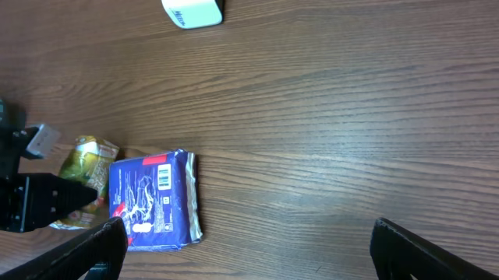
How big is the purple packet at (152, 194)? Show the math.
Actual span ≈ 12.4 cm
Edge pixels: (149, 157), (158, 250)
Span in the image = sqrt((158 - 149)^2 + (250 - 157)^2) = 93 px
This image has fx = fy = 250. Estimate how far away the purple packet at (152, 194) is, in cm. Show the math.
Depth = focal length * actual span / span in the image = 250 * 12.4 / 93 = 33.3 cm
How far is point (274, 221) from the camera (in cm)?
33.6
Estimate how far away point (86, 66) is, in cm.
51.4
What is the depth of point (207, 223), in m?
0.365
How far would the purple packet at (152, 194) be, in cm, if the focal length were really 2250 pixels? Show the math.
Depth = focal length * actual span / span in the image = 2250 * 12.4 / 93 = 300.0 cm
